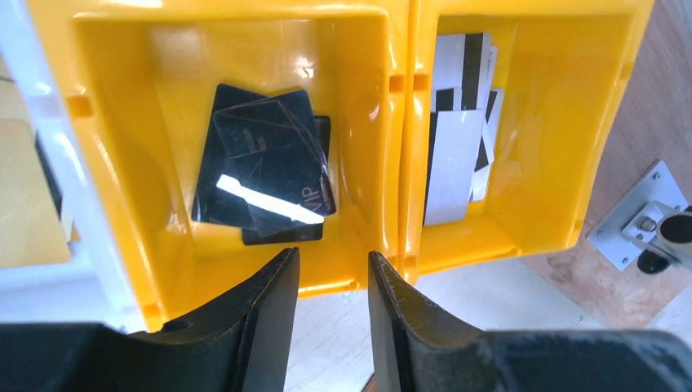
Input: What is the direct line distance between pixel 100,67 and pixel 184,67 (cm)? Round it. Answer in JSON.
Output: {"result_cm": 7}
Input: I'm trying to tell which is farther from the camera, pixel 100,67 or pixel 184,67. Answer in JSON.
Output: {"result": "pixel 184,67"}
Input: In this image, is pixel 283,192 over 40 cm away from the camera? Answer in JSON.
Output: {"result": false}
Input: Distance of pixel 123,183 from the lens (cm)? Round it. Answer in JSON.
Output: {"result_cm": 13}
